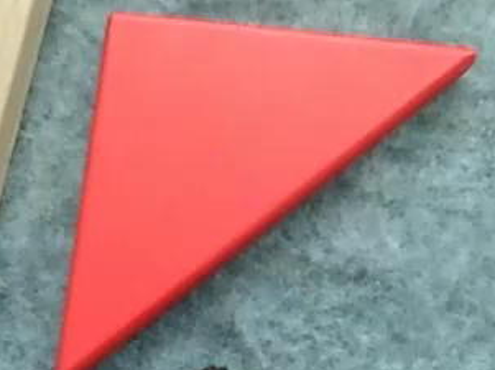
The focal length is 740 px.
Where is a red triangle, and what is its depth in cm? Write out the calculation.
Pixel: (222, 120)
Endpoints: (109, 20), (270, 224)
Apparent span = sqrt((270 - 109)**2 + (224 - 20)**2) = 260 px
Actual span ~ 4.6 cm
Distance from the camera = focal length * actual span / apparent span = 740 * 4.6 / 260 = 13.1 cm
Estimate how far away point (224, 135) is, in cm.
12.7
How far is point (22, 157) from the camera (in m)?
0.136
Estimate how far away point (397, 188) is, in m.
0.139
